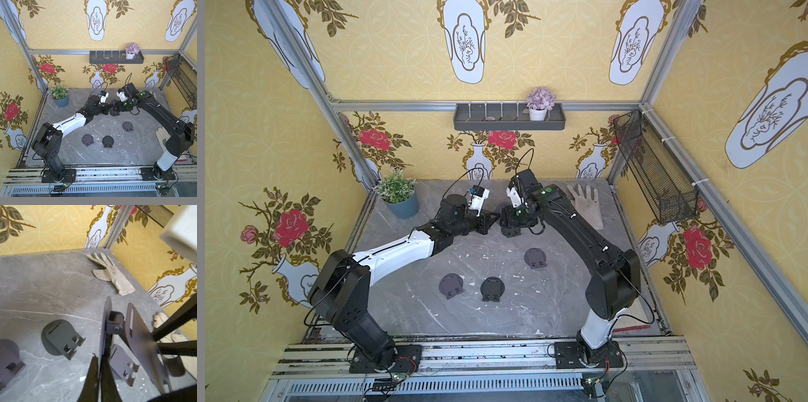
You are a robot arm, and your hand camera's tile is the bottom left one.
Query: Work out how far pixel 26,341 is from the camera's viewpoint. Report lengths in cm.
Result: 24.6 cm.
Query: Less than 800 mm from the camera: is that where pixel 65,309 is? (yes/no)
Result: Yes.
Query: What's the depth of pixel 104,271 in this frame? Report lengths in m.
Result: 0.489 m.
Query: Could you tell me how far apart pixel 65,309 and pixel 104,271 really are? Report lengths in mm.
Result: 255 mm.
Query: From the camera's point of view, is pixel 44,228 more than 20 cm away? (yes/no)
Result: Yes.
